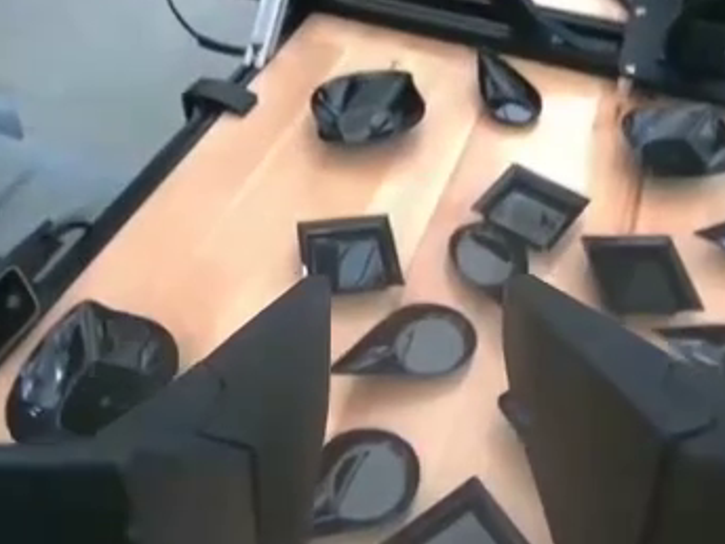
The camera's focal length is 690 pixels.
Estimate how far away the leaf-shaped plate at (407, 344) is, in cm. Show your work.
True span ≈ 7.0 cm
Opposite edges: (359, 341), (475, 341)
Span in the image = 475 − 359 = 116 px
Depth = focal length × true span ÷ span in the image = 690 × 7.0 ÷ 116 = 41.6 cm
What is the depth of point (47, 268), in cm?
42.9
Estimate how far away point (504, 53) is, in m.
0.635
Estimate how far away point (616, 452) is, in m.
0.070
